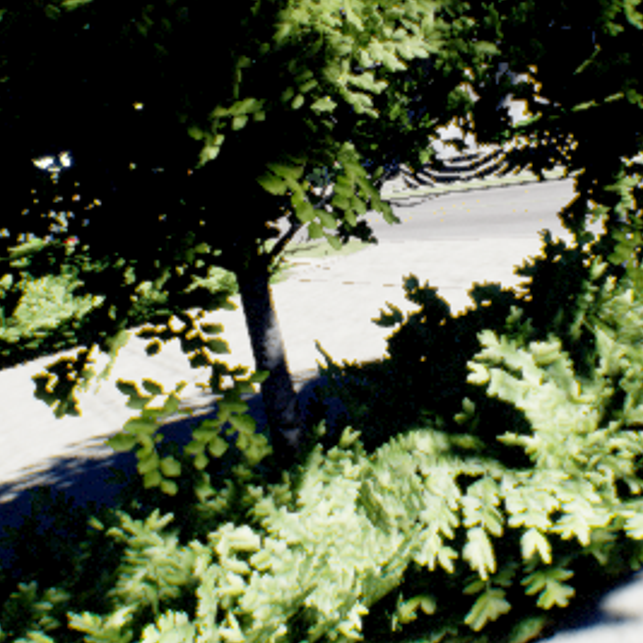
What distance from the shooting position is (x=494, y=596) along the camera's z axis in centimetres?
354

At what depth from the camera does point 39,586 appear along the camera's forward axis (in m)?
3.37

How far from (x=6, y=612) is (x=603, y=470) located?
2835 millimetres

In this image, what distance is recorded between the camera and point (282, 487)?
140 inches

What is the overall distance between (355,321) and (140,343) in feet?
15.0

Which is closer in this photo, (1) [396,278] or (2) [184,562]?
(2) [184,562]

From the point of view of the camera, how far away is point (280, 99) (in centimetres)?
247

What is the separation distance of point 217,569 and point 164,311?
1306cm

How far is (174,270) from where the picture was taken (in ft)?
9.82

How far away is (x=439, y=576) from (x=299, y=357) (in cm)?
650

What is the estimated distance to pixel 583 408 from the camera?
13.4 ft

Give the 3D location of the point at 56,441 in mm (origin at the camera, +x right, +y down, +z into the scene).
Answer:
(-2927, 1244, 9165)

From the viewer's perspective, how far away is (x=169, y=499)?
3.91 meters

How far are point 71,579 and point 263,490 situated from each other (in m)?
0.86

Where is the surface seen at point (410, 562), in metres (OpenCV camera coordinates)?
(0.43, 1.08, 3.84)

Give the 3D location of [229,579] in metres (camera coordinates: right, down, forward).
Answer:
(-0.35, 0.99, 3.33)

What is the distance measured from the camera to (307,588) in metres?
3.41

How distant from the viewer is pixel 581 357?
4.23m

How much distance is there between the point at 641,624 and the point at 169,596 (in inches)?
80.2
